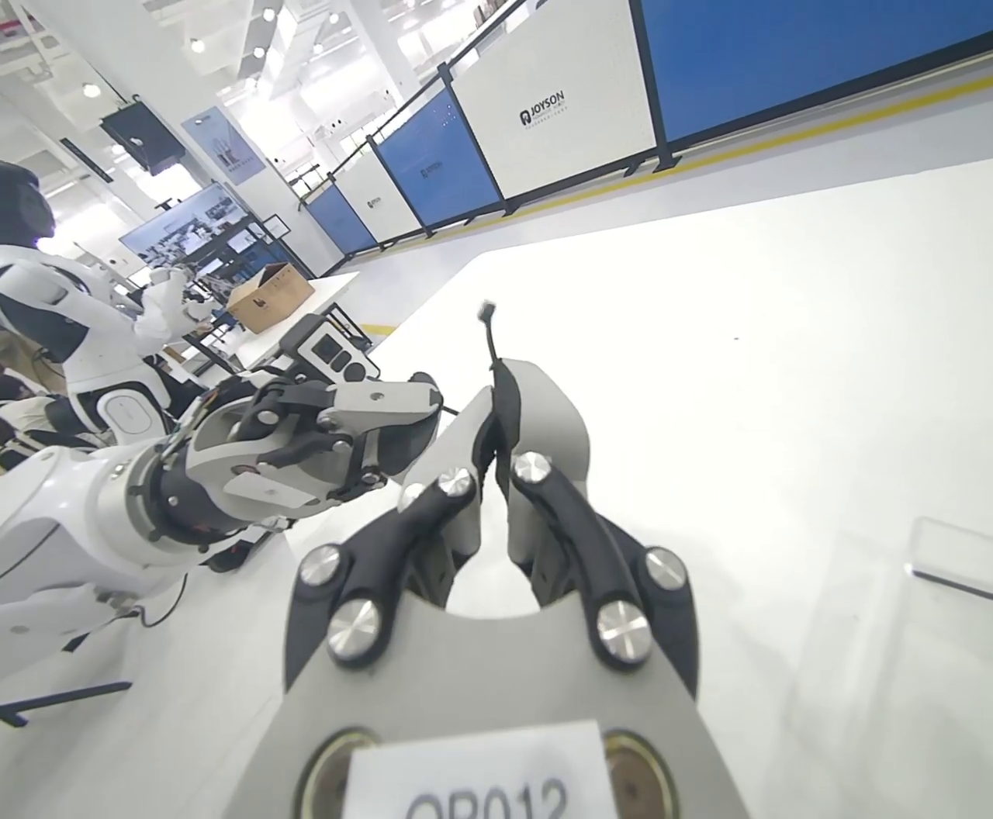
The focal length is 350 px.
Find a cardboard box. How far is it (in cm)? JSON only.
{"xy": [270, 297], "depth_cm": 149.1}
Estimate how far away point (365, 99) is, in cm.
445.8
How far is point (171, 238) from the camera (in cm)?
353.7
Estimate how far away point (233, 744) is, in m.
1.052
